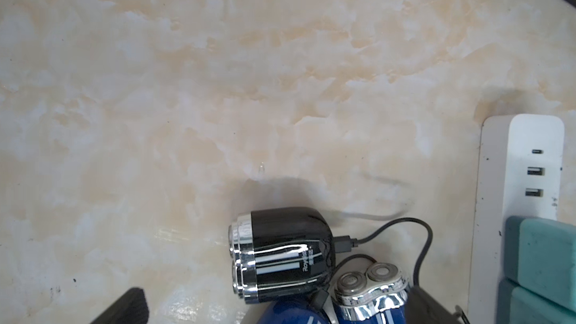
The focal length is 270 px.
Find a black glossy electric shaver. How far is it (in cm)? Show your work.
Position in the image: (283, 255)
Opposite edges: (233, 258), (333, 249)
Span in pixels = √((333 − 233)² + (258 − 249)²) = 100 px
True span ≈ 6.5 cm
Distance = focal length × true span / span in pixels = 270 × 6.5 / 100 = 17.6 cm
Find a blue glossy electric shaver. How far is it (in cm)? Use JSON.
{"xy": [375, 316], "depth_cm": 17.1}
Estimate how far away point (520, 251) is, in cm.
17.4
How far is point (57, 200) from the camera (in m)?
0.19
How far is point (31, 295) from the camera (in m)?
0.19
